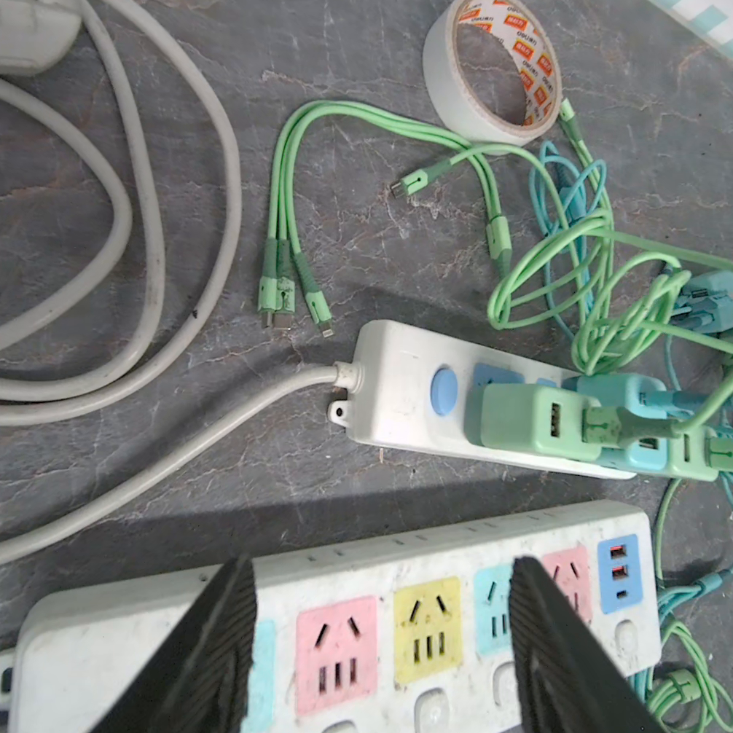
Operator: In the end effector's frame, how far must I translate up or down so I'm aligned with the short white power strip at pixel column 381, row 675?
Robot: down 0.116 m
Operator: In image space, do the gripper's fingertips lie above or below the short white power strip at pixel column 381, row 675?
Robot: above
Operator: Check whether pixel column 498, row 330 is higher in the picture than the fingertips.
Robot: yes
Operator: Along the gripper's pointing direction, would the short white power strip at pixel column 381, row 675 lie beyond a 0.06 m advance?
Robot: no
